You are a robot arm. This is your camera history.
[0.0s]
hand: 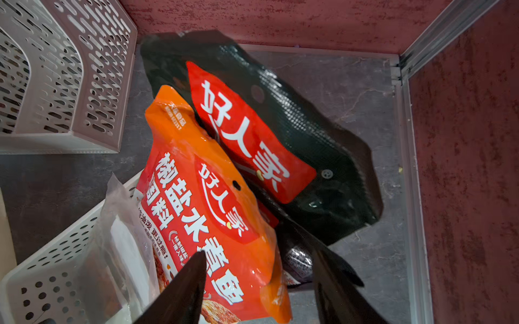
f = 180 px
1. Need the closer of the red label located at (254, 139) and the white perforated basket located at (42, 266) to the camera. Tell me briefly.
The red label is nearer.
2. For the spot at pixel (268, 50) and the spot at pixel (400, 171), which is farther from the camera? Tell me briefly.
The spot at pixel (268, 50), it's more distant.
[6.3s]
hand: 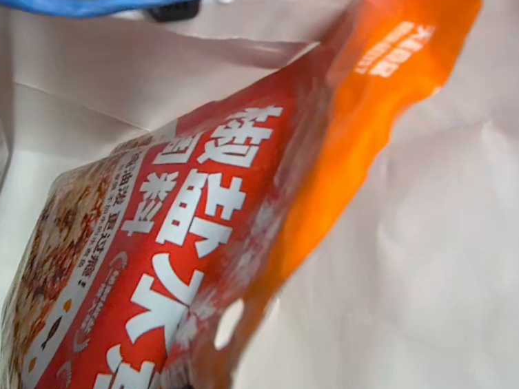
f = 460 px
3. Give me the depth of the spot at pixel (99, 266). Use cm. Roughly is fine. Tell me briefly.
About 15 cm.
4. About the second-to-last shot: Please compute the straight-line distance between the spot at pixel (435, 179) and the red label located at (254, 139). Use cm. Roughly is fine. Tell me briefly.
approx 39 cm
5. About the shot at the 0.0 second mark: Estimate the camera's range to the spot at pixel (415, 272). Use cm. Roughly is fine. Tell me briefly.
I'd say 31 cm.
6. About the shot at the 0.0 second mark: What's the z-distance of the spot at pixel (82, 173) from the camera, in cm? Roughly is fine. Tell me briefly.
That's 33 cm.
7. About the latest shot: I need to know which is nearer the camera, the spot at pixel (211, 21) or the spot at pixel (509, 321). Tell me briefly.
That would be the spot at pixel (211, 21).
